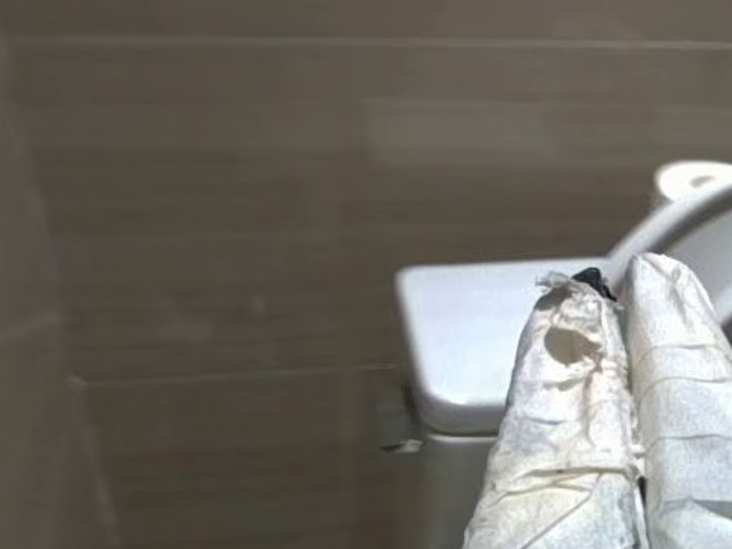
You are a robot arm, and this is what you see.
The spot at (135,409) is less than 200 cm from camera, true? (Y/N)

Y

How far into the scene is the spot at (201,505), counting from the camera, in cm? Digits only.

104.6

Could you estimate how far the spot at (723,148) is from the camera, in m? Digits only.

0.853

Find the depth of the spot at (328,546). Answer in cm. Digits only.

108.9

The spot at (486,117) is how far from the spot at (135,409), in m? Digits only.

0.427

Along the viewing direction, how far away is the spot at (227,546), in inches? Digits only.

42.6

